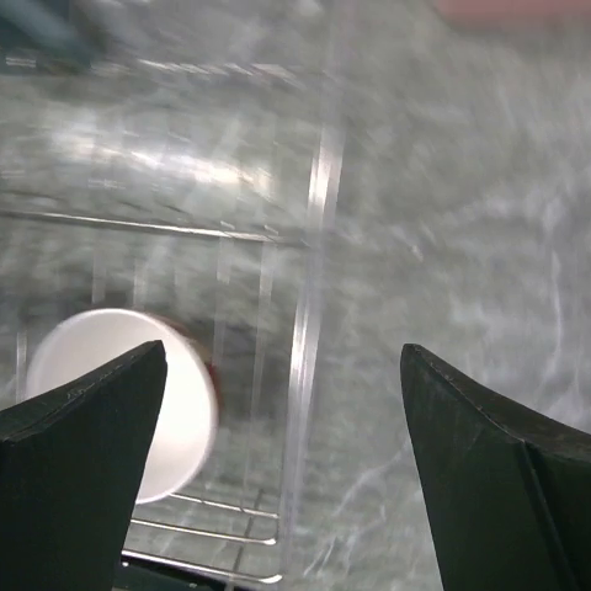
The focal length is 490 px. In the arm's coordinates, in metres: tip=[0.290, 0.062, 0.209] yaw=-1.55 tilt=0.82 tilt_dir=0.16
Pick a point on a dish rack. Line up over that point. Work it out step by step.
Dish rack: pixel (12, 243)
Going straight down, the gripper lands at: (336, 299)
Error right in the image ≈ -0.253 m
Error up in the image ≈ 0.042 m
Image right, in the arm's axes = (cos(yaw), sin(yaw)) = (cos(-1.55), sin(-1.55)) = (0.021, -1.000)
Image up, in the arm's axes = (-sin(yaw), cos(yaw)) = (1.000, 0.021)
Move = error right × image right + error up × image up = -0.253 × (0.021, -1.000) + 0.042 × (1.000, 0.021) = (0.037, 0.254) m
New position = tip + move = (0.290, 0.062) + (0.037, 0.254) = (0.327, 0.316) m
Length of the move = √(0.037² + 0.254²) = 0.257 m
Already lined up (within 0.02 m)? 0.257 ≥ 0.02, so no
